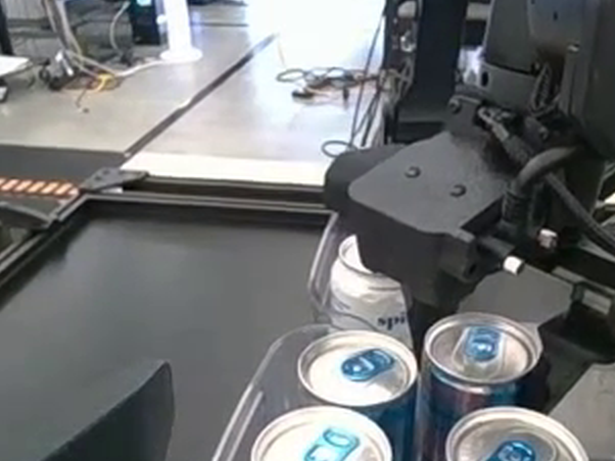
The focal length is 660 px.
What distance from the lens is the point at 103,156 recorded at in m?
3.465

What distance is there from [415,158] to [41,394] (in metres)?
0.382

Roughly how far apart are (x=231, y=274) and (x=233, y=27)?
5.361 metres

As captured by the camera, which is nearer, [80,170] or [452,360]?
[452,360]

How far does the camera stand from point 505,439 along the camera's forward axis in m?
0.243

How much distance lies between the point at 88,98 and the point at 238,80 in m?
0.972

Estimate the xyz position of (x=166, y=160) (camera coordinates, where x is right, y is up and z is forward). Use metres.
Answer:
(-0.185, 0.092, 0.904)

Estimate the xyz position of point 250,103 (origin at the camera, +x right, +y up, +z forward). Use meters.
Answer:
(-0.347, 0.786, 4.216)

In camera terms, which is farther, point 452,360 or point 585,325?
point 452,360

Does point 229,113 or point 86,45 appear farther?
point 86,45

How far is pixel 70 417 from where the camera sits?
0.083 metres

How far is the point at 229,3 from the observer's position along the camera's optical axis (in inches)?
236.75

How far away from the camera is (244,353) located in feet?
1.751

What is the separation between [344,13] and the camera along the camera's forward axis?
554.9cm

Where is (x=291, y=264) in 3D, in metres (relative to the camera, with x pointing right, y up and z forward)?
(-0.015, -0.034, 0.662)

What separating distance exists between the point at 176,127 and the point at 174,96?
612mm

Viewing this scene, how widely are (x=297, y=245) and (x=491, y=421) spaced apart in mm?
453

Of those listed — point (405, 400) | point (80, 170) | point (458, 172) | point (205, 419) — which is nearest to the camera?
point (458, 172)

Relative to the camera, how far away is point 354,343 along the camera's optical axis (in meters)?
0.301

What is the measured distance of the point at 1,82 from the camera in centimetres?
455.0

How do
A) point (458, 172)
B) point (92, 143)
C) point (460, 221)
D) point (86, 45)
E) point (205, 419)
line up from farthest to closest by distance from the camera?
point (86, 45) → point (92, 143) → point (205, 419) → point (458, 172) → point (460, 221)

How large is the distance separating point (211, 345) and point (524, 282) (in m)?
0.291

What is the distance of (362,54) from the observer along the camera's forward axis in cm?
477.2
